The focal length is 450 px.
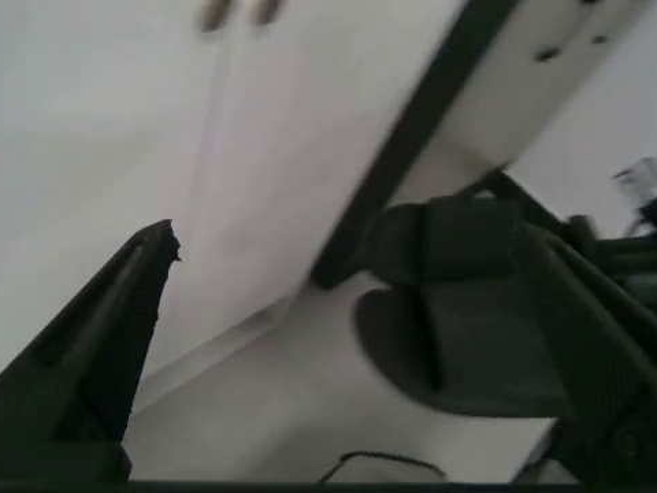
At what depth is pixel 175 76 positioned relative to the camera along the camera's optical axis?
0.245 meters

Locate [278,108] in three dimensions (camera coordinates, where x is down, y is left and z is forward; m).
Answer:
(-0.104, 0.038, 0.335)

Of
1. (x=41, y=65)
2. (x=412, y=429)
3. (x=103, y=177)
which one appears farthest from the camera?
(x=412, y=429)

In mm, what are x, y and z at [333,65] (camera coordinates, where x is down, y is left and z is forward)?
(-145, -3, 356)

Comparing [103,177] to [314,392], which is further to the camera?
[314,392]

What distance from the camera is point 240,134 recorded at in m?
0.318

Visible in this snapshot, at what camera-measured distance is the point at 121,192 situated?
10.43 inches

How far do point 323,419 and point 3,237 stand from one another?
0.708 metres

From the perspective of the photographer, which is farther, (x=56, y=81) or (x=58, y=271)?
(x=58, y=271)

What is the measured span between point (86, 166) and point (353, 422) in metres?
0.743

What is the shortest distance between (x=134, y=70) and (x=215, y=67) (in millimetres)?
54

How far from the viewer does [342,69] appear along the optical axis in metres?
0.371

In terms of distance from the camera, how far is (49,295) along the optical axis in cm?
27.1

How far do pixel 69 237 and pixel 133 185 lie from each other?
0.159ft

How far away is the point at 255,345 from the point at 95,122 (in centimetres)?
69.1

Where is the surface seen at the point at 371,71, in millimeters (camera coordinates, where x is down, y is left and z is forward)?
(-160, -39, 411)

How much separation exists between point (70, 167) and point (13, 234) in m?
0.047

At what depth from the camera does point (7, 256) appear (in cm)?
23.0

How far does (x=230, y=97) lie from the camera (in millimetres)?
288

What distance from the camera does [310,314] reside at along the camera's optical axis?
0.958 meters

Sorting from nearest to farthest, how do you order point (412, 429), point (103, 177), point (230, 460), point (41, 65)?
point (41, 65), point (103, 177), point (230, 460), point (412, 429)

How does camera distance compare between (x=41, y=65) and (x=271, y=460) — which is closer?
(x=41, y=65)

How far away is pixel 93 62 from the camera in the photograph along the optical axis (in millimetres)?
204
